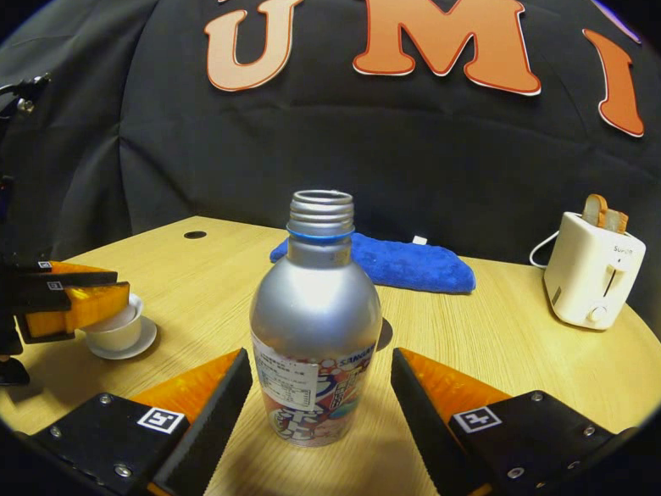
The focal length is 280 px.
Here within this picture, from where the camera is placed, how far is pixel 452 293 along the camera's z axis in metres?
0.378

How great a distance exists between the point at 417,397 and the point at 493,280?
0.405 m

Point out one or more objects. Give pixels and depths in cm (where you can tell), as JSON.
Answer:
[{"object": "white teacup", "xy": [118, 331], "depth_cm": 18.1}, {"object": "silver water bottle", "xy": [315, 325]}, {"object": "white toaster", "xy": [592, 270]}]

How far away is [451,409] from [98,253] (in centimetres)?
68.1

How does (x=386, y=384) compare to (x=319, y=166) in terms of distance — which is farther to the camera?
(x=319, y=166)

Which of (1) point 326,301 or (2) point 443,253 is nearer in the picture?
(1) point 326,301

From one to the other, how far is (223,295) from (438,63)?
1.803ft

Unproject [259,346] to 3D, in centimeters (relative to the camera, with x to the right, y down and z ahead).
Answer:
(-3.0, 4.8, 10.6)

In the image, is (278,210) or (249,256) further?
(278,210)

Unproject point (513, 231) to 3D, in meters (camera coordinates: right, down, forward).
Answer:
(0.357, -0.032, 0.444)

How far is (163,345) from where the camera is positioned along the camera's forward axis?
23.0 centimetres

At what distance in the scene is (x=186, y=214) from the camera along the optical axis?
74.1 centimetres

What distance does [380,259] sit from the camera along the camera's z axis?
1.451 feet

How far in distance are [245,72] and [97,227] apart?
2.350 feet

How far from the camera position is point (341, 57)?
39.9 cm

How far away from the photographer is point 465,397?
87 mm

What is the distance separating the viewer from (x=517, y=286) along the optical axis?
15.41 inches

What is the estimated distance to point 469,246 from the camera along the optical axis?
496 millimetres
